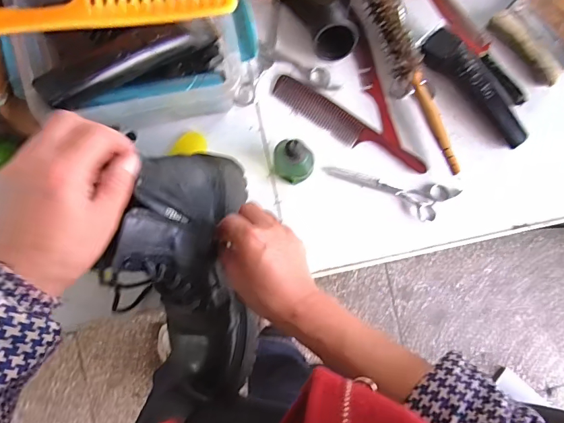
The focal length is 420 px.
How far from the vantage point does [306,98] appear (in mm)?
518

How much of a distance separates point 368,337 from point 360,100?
1.009 ft

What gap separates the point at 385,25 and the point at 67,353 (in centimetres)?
118.4

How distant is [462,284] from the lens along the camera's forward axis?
1.270 m

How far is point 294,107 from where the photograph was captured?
515 mm

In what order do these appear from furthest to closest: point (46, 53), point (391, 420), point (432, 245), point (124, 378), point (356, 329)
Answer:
point (124, 378)
point (432, 245)
point (46, 53)
point (356, 329)
point (391, 420)

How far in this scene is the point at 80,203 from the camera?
0.282 meters

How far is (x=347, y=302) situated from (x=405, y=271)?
205mm

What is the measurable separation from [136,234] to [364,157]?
0.283m

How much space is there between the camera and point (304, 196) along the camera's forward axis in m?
0.512

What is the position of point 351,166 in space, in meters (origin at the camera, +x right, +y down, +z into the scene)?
(0.086, -0.054, 0.509)

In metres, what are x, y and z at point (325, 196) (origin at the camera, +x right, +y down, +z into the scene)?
(0.055, -0.018, 0.514)

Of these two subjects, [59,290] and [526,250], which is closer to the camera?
[59,290]

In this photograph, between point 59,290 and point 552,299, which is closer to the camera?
point 59,290

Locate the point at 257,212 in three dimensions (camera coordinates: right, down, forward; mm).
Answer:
(-22, 1, 388)

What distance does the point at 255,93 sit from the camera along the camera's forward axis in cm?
51.4

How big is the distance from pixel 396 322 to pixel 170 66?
1.024m

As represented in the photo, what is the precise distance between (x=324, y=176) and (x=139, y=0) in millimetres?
255

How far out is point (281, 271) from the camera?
0.349 m

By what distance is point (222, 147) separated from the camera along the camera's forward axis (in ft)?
1.668

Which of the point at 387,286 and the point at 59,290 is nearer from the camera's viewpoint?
the point at 59,290

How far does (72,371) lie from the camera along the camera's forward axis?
1210 millimetres

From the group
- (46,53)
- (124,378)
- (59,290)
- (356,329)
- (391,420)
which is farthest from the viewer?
(124,378)
